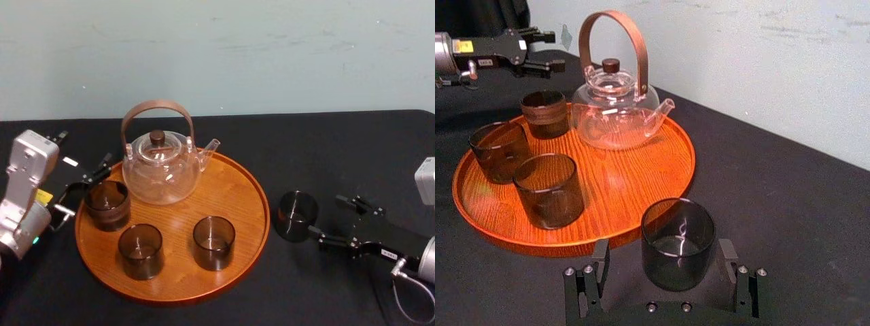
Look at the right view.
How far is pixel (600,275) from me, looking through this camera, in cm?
~15.2 cm
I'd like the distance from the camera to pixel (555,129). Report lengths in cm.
~43.8 cm
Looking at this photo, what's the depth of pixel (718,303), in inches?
~9.3 in
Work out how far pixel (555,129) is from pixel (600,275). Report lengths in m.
~0.337 m
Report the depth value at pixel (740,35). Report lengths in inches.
~17.7 in
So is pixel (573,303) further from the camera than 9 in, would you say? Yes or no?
no
